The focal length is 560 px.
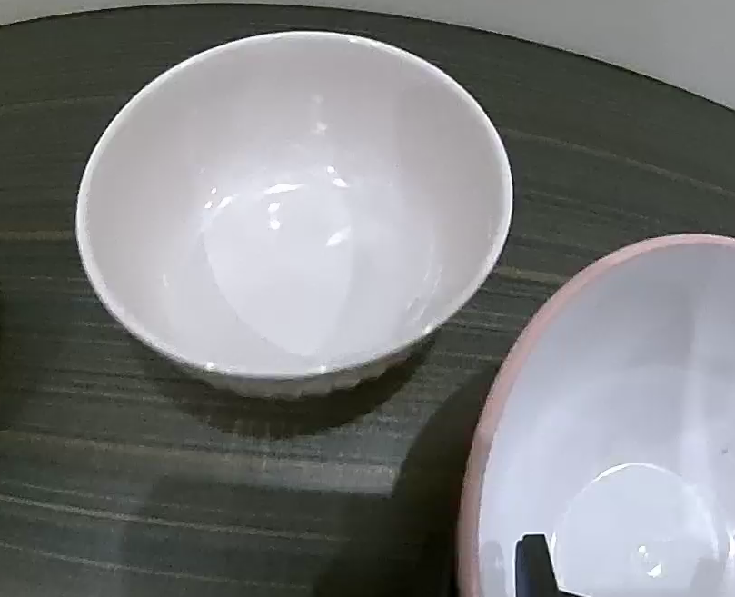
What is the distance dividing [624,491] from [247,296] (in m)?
0.127

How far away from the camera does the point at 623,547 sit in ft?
0.436

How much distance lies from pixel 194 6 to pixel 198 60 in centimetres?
13.8

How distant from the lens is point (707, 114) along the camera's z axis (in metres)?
0.267

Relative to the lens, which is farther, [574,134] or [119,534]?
[574,134]

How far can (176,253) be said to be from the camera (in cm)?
17.1

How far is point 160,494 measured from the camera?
150 millimetres

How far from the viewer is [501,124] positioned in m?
0.232

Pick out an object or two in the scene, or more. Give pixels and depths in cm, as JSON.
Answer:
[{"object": "big pink-rimmed bowl", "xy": [711, 462], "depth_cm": 13.8}]

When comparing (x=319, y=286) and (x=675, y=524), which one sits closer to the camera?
(x=675, y=524)

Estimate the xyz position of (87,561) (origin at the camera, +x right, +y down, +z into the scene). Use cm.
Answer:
(-8.7, 7.1, 13.8)

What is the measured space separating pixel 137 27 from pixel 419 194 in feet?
0.616

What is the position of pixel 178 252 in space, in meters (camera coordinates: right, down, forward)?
(-0.061, -0.016, 0.172)

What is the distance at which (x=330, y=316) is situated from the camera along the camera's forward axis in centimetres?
17.1

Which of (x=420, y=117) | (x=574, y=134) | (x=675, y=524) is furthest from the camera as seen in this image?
(x=574, y=134)

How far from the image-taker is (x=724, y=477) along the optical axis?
0.448ft

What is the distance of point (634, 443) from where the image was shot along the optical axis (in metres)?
0.141
